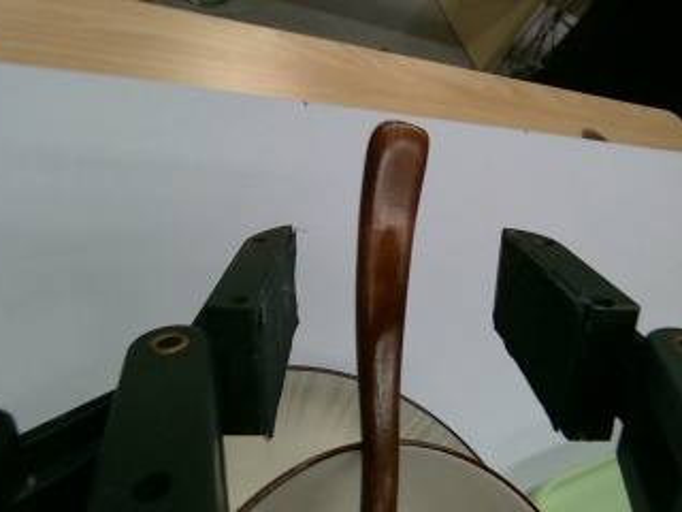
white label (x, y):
can't see any white label
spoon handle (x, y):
(384, 286)
